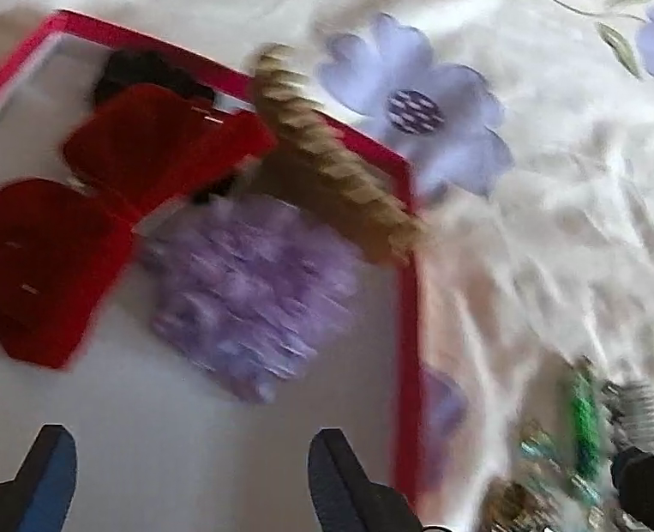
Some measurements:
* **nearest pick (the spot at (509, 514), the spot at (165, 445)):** The spot at (165, 445).
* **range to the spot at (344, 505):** 9.2 cm.
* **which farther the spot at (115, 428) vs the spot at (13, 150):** The spot at (13, 150).
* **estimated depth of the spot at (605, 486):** 26.6 cm.
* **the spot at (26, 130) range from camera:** 20.7 cm.
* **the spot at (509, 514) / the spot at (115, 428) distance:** 18.5 cm.
